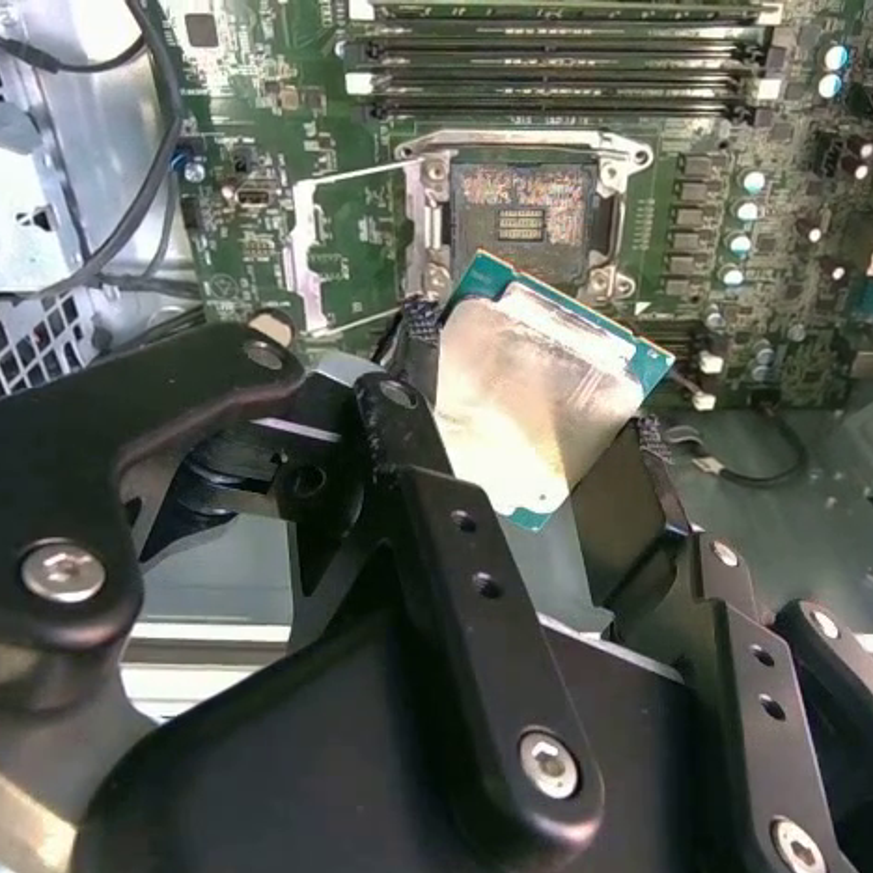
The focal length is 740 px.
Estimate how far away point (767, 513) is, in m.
0.305
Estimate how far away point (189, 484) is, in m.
0.099
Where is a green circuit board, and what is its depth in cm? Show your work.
Location: (316, 92)
Edge pixels: (183, 203), (868, 203)
Size in pixels = 868 - 183 = 685 px
Real size: about 28.3 cm
Distance = focal length * real size / size in pixels = 740 * 28.3 / 685 = 30.6 cm
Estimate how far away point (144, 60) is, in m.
0.289
